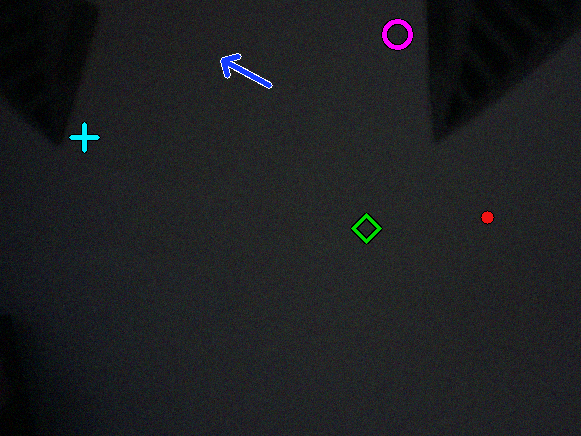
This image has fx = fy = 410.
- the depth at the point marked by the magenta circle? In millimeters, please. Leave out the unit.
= 257
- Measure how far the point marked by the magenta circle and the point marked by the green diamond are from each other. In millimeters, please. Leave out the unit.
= 124
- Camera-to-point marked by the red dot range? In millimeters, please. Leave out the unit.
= 245
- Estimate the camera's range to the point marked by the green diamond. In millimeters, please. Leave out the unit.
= 242
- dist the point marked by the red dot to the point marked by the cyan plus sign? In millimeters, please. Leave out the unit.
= 245
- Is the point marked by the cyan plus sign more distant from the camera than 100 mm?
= Yes
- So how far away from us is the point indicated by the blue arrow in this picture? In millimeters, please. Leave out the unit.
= 253
